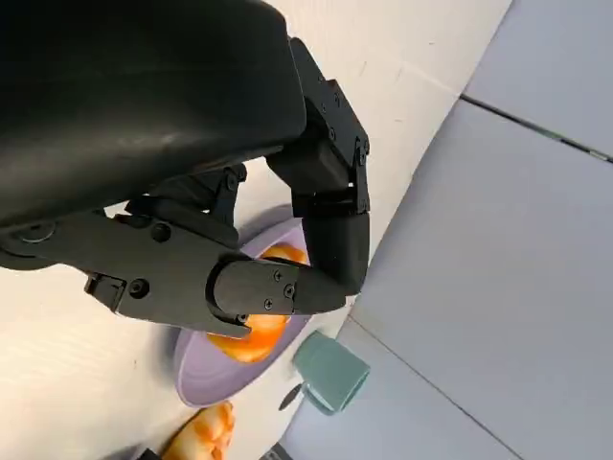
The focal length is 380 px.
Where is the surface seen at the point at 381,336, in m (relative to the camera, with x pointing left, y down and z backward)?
(-0.113, 0.170, -0.607)

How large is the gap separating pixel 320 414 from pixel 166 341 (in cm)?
50.7

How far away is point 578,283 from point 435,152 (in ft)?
0.78

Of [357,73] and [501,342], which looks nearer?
[357,73]

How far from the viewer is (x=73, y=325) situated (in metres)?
0.20

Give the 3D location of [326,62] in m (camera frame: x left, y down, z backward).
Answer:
(-0.010, -0.113, -0.252)

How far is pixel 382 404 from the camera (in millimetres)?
620

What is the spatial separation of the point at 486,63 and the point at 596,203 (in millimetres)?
217

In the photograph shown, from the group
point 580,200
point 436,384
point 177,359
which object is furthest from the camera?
point 436,384

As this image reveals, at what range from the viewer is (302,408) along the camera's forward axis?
0.73 m

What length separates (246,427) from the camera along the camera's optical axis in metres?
0.54

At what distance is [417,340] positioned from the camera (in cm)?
57.3

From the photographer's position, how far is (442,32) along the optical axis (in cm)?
36.3

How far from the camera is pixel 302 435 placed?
2.412ft

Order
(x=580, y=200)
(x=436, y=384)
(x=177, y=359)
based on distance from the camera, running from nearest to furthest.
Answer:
(x=177, y=359) < (x=580, y=200) < (x=436, y=384)

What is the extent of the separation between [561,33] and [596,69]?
2.26 inches

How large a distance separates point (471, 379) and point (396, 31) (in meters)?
0.46

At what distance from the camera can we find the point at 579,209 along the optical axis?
0.43m

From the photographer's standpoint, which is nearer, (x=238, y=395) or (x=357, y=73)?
(x=357, y=73)

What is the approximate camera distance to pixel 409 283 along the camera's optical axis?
568 mm

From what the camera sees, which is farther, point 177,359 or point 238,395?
point 238,395

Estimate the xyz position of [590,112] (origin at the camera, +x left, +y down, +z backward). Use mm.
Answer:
(-315, -135, -422)

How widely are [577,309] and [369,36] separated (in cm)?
39.9
